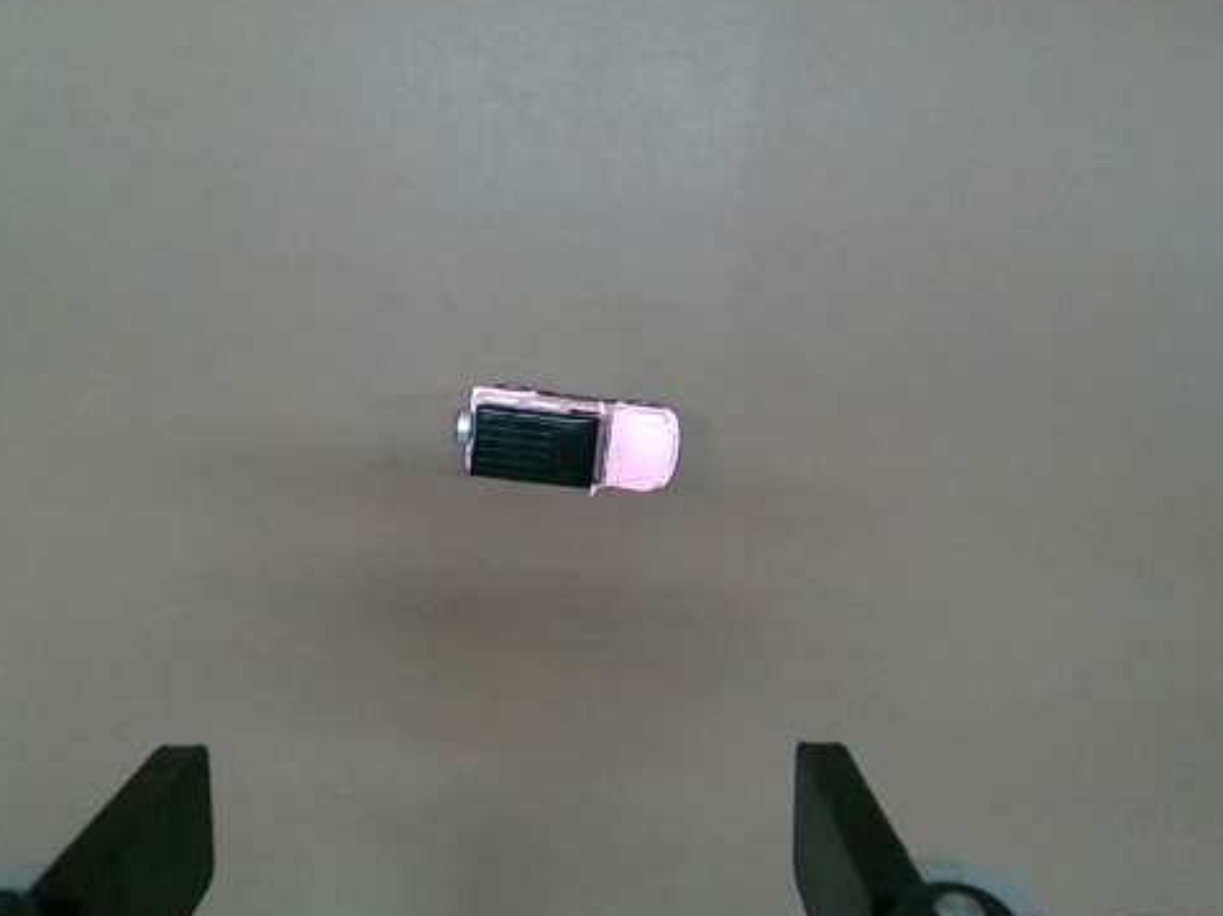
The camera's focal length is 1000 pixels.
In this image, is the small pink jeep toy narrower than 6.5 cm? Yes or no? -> Yes.
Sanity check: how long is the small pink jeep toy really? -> In real life, the small pink jeep toy is about 13.1 cm long.
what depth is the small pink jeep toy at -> The photo places the small pink jeep toy at a depth of 56.9 cm.
